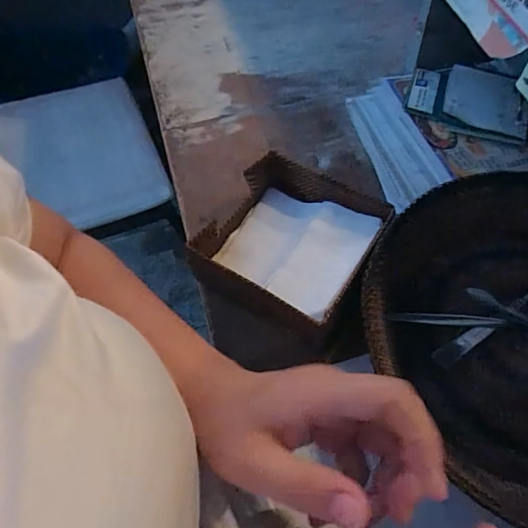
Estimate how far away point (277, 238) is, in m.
0.420
